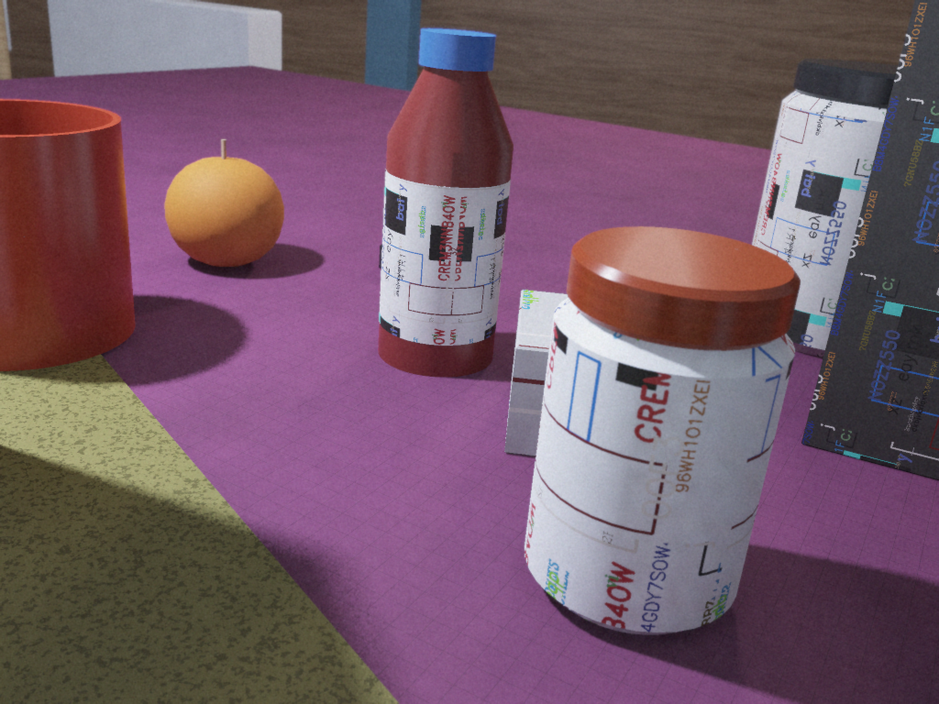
What depth does the camera see the bottle @ (445,212) at (millimeters)? Digits only.
=> 358
What's farther from the viewpoint: the jar @ (657,424) or pixel (754,553)?
=> pixel (754,553)
Any idea how far the bottle @ (445,212) is from the jar @ (657,424) (millimeters)? Digits only.
=> 172
How far off is pixel (575,474) from whoever took this picture (millimeters)? Digits only.
=> 230
What's the depth to pixel (158,515) (millimeters)? Digits only.
=> 274
Please identify which of pixel (454,335) and pixel (718,441) is nearest the camera.
=> pixel (718,441)
the depth at pixel (803,237) (millimeters)? Digits only.
=> 429
distance from camera to pixel (722,369) (millimeters)? Digits only.
=> 209
